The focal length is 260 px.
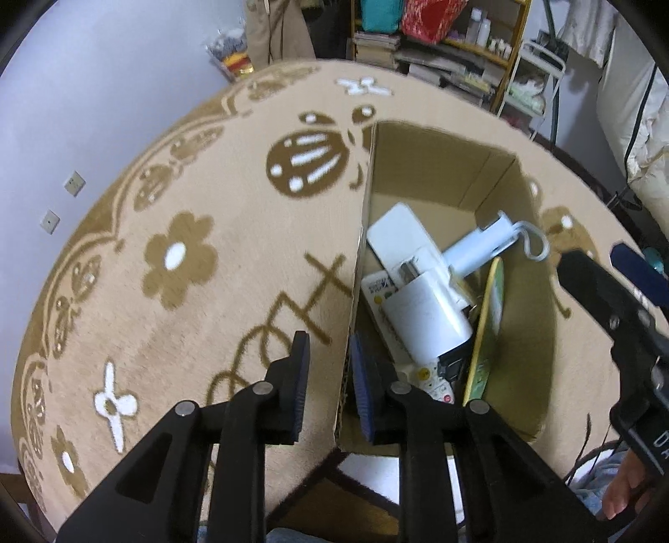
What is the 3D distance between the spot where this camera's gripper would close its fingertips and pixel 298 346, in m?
0.026

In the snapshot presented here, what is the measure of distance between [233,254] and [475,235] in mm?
237

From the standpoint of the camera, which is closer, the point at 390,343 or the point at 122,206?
the point at 390,343

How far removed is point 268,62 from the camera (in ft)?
2.789

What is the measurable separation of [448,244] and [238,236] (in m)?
0.229

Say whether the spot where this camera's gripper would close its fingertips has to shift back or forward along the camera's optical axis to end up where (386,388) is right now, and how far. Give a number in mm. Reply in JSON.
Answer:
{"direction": "back", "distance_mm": 50}

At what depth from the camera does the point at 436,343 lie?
0.577ft

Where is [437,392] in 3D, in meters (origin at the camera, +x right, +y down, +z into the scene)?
(0.093, 0.104, 0.195)

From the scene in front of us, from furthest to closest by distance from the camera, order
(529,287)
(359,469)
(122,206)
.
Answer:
(122,206)
(359,469)
(529,287)

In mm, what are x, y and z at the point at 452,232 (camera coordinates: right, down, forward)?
(135, -45, 264)

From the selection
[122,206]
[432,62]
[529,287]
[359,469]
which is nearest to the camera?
[529,287]

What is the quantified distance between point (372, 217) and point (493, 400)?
219 mm

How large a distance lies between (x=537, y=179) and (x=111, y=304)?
25.77 inches

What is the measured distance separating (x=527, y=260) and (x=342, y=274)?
173 millimetres

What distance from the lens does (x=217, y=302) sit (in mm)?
245

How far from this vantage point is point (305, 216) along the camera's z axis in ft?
0.907

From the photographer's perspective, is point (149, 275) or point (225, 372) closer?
point (225, 372)

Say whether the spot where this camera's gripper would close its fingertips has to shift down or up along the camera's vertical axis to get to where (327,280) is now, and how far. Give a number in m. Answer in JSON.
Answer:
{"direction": "up", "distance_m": 0.028}

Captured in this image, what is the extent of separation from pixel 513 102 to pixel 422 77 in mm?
409

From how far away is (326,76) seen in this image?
1.354 feet

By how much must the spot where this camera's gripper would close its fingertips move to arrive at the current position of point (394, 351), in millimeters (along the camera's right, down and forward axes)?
(54, 32, 77)

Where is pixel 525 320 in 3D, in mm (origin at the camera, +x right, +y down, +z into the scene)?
(152, 37, 158)

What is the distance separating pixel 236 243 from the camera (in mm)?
267

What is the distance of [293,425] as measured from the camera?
68mm

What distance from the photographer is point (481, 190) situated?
0.236 m

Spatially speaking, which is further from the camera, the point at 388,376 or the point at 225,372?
the point at 225,372

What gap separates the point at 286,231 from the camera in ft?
0.888
